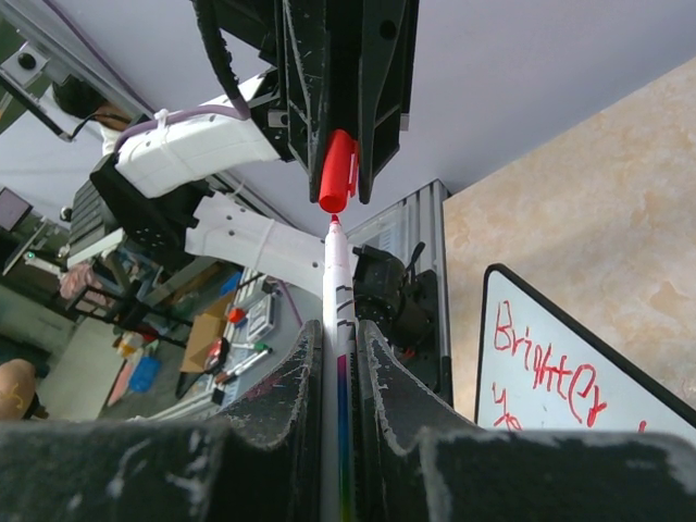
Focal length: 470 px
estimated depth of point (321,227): 37.3 inches
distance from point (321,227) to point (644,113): 22.6 inches
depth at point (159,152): 17.3 inches
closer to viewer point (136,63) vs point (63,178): point (136,63)
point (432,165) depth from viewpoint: 31.8 inches
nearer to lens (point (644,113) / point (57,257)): point (644,113)
